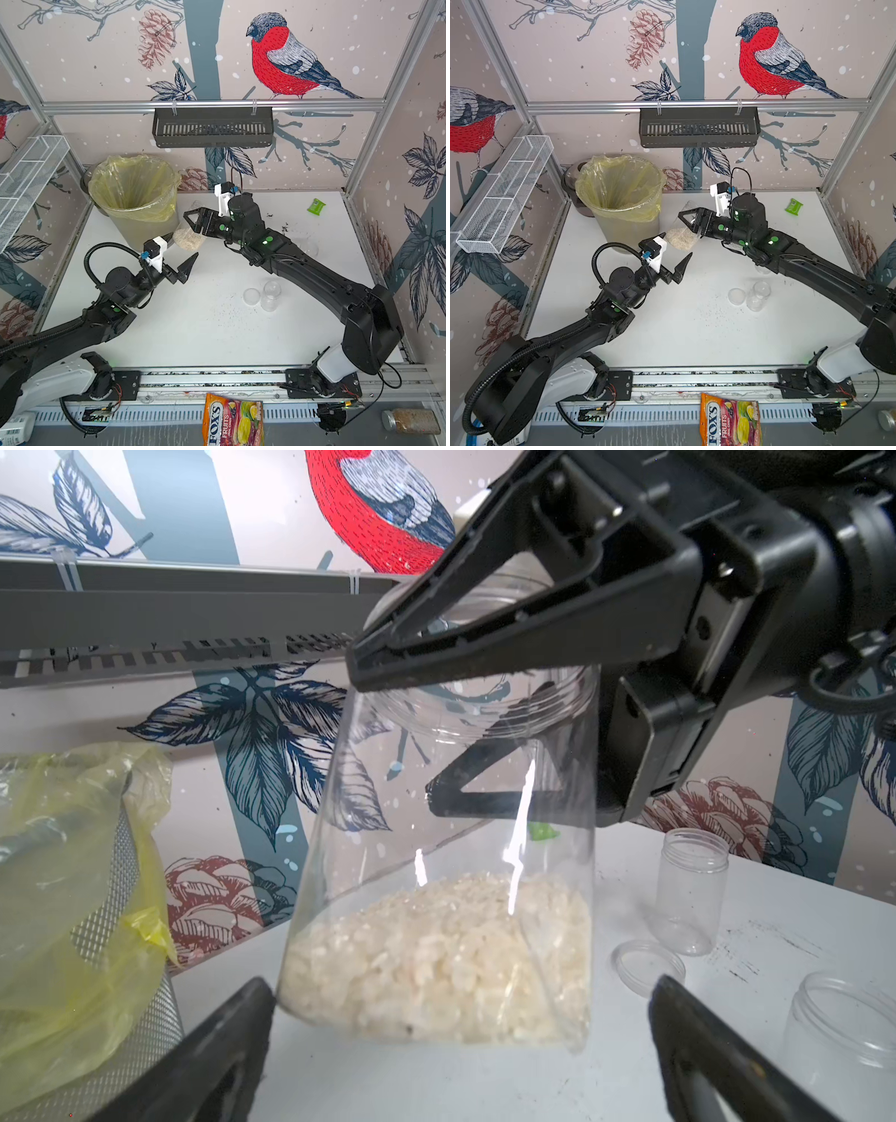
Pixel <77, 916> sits 152 mm from the camera.
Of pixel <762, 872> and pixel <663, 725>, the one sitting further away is pixel <762, 872>.
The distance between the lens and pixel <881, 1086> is 219 mm.
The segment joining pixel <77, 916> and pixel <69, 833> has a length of 30 mm.
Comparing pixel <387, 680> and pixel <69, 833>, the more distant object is pixel <69, 833>.
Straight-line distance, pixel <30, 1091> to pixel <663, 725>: 253 mm.
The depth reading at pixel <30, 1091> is 147 mm.
